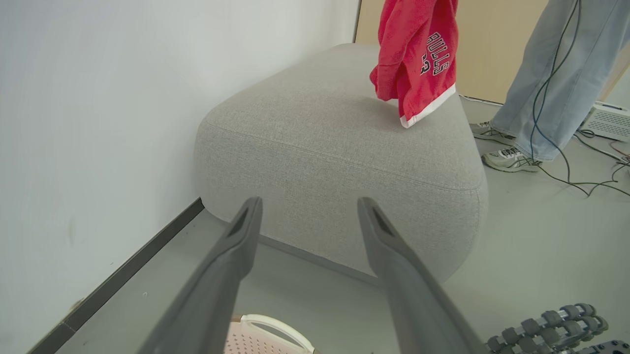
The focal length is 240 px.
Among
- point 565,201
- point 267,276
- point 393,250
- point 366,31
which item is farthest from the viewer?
point 366,31

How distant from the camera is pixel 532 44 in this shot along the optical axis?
2.847 feet

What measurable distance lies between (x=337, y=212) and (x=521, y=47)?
171.8 centimetres

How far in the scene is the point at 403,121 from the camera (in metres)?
0.40

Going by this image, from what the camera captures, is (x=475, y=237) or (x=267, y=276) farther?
(x=267, y=276)

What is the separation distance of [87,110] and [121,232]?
25.4 cm

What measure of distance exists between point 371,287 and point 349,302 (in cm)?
6.7

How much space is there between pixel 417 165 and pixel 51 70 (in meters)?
0.53

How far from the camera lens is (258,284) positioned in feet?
1.74

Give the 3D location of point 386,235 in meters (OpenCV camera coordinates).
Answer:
(0.025, 0.023, 0.083)

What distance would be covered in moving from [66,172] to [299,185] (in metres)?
0.36

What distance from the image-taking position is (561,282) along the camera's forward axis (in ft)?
1.91

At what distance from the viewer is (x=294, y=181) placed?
1.311ft

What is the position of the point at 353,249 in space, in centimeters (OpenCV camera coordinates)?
(7.0, 13.9, 42.6)

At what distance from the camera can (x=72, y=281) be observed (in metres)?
0.40

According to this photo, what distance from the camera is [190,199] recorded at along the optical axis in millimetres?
644

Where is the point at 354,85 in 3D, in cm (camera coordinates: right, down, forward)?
(9.1, -19.4, 53.9)

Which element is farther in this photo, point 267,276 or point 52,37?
point 267,276

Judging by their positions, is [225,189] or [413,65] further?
[225,189]

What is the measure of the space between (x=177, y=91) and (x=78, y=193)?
0.26 m

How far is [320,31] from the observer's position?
104.8 centimetres

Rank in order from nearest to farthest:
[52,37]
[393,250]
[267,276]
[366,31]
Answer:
[393,250] < [52,37] < [267,276] < [366,31]

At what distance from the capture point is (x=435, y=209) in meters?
0.35
